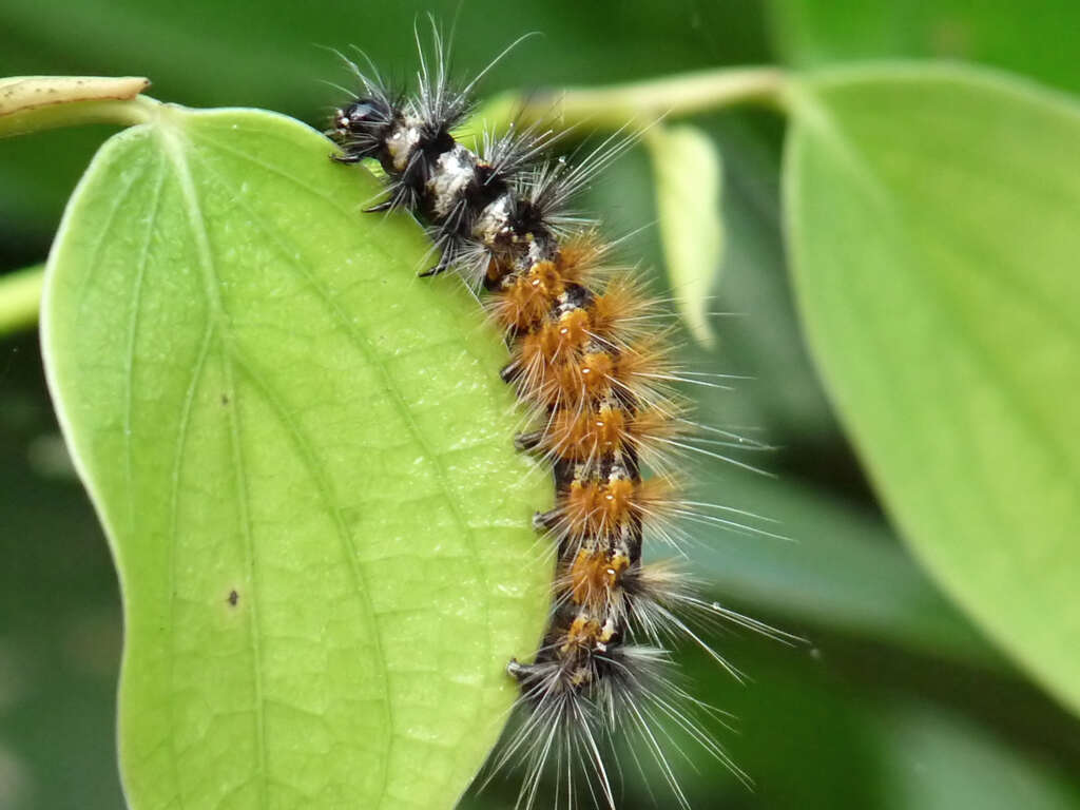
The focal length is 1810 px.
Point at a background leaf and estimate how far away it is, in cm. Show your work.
Position in the image: (688, 217)
Endpoints: (679, 124), (704, 345)
Apparent span = √((704 - 679)² + (345 - 124)²) = 222 px
Real span ≈ 1.4 cm
Depth = focal length · real span / apparent span = 1810 · 1.4 / 222 = 11.4 cm
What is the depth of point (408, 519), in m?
0.092
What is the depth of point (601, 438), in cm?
11.1
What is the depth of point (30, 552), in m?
0.140
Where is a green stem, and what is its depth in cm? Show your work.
Position in the image: (643, 99)
Endpoints: (478, 117), (786, 84)
Apparent span = √((786 - 478)² + (117 - 84)²) = 310 px
Real span ≈ 2.1 cm
Depth = focal length · real span / apparent span = 1810 · 2.1 / 310 = 12.3 cm
